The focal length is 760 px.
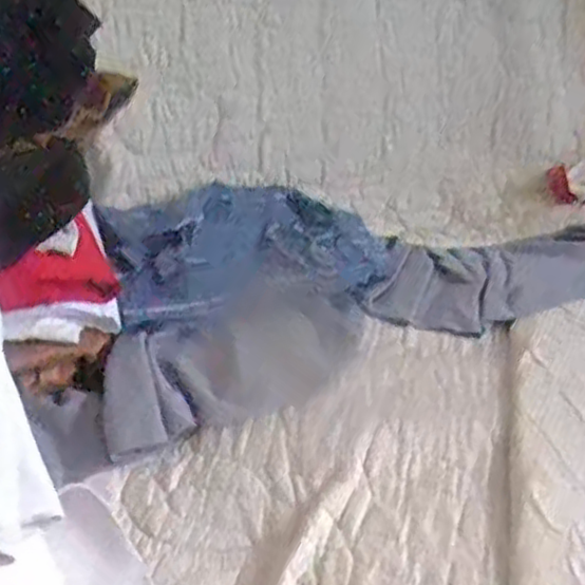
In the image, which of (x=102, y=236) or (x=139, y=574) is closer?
(x=139, y=574)

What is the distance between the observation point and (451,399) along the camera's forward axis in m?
0.56

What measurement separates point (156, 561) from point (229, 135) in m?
0.40

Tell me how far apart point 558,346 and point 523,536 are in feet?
0.60

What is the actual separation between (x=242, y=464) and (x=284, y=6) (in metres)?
0.42

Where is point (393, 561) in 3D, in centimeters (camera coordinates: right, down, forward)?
(5.9, 15.7, 45.2)

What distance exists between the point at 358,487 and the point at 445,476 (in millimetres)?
57

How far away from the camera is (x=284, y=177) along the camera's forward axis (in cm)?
74.6

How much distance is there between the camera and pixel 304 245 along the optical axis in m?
0.67

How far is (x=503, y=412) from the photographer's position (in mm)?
553

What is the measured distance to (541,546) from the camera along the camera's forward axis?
1.519 ft

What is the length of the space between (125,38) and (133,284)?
0.690ft

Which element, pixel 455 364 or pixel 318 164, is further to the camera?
pixel 318 164

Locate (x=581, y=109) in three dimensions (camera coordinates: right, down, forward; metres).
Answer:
(0.310, -0.197, 0.828)

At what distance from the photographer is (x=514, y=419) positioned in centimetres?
55.0

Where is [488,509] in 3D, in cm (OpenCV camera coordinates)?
(12.1, 13.4, 48.1)

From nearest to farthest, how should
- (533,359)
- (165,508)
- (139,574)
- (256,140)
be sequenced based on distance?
(139,574)
(165,508)
(533,359)
(256,140)

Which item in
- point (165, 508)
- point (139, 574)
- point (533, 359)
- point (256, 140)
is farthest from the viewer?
point (256, 140)

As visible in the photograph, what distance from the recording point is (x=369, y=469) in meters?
0.50

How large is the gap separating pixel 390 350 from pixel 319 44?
0.31 m

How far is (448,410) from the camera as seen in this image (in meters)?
0.55

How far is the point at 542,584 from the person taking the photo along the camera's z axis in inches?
17.31

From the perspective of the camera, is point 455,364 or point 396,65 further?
point 396,65
